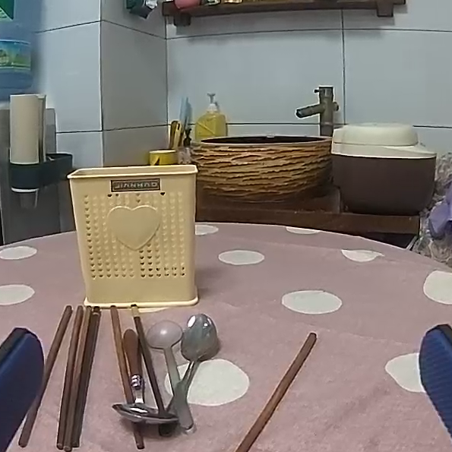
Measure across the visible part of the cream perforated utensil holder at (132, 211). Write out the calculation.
Real size ≈ 13.0 cm
Edge pixels: (78, 238), (194, 235)
Size in the image = √((194 - 78)² + (238 - 235)²) = 116 px
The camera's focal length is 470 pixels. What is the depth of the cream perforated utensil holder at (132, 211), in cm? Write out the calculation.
Depth = focal length × real size / size in the image = 470 × 13.0 / 116 = 52.7 cm
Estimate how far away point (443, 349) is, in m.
0.10
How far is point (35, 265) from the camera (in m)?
0.66
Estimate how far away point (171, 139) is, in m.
1.52
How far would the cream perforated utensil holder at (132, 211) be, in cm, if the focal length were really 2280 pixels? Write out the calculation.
Depth = focal length × real size / size in the image = 2280 × 13.0 / 116 = 255.5 cm
